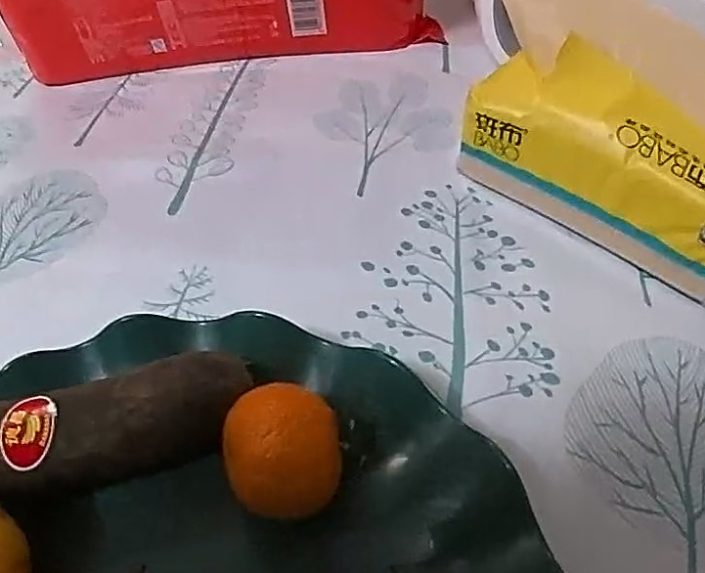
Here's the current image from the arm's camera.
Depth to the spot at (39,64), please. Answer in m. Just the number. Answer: 0.372
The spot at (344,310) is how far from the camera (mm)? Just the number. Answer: 237
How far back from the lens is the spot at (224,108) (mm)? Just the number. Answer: 344
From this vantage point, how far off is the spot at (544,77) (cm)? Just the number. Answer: 24.6
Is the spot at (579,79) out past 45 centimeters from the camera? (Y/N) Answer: N
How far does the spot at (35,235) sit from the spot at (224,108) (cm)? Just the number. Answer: 13.4
